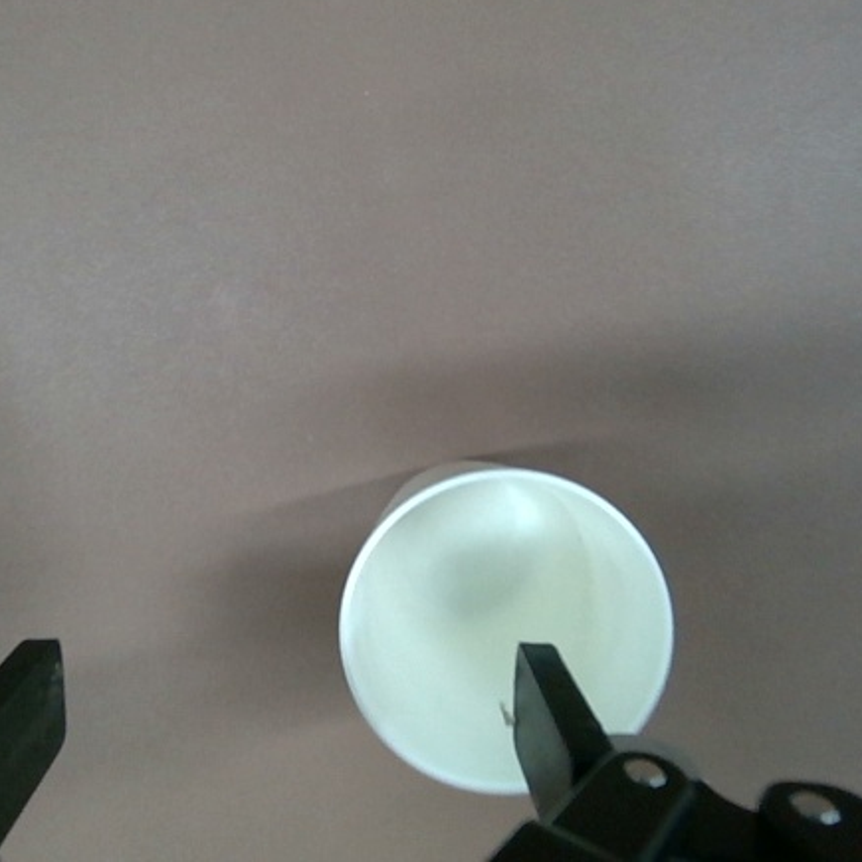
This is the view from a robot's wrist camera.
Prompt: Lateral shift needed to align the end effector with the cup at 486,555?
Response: 6.0 centimetres to the right

